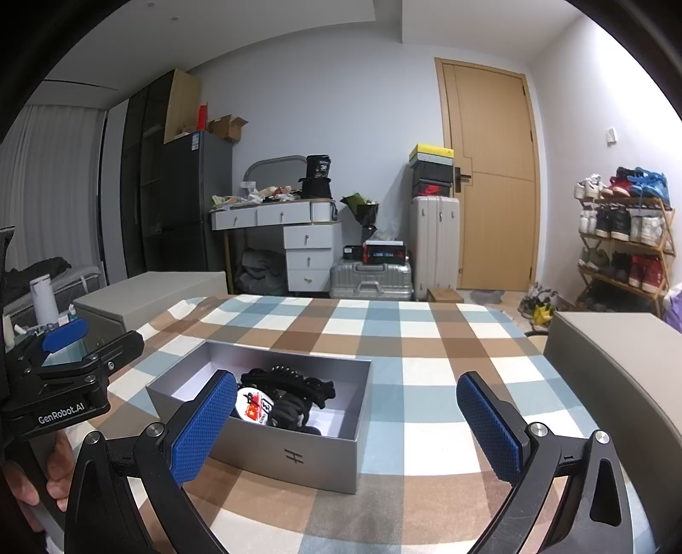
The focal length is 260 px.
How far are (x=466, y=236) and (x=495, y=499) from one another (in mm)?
2189

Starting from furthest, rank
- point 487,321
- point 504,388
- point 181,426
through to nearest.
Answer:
1. point 487,321
2. point 504,388
3. point 181,426

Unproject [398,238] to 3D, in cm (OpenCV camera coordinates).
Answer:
(41.1, -47.6, 208.7)

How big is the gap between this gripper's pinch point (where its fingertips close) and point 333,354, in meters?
0.240

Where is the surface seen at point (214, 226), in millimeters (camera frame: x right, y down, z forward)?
(-1047, -549, 1812)

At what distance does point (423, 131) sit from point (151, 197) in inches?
98.94

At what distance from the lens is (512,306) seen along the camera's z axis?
5.576ft

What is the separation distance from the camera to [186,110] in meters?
1.763

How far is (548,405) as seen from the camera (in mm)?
213

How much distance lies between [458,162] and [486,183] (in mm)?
304

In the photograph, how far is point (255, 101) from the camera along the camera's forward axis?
1866 mm

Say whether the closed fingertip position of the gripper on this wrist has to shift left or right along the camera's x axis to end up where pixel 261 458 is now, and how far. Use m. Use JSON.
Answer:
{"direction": "left", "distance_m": 0.064}

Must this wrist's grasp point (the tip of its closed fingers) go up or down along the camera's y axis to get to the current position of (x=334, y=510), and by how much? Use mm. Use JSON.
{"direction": "down", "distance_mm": 115}

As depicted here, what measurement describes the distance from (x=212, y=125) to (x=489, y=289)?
2.978m

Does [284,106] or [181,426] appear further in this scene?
[284,106]

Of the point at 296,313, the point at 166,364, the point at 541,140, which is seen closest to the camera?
the point at 166,364

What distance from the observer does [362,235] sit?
2.007 meters

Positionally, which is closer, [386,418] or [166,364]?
[386,418]

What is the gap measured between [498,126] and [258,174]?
2.155 metres

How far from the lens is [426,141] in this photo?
1817mm

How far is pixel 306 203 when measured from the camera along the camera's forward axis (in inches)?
65.14

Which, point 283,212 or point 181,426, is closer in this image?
point 181,426

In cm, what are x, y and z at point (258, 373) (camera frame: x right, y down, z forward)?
(-8.4, 7.2, 22.8)

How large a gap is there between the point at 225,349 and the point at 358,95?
2338 mm

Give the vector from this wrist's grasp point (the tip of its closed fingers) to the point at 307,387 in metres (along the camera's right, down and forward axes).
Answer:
(-0.034, 0.037, 0.072)

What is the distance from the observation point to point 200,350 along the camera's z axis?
0.246 m

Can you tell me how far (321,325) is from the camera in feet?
1.505
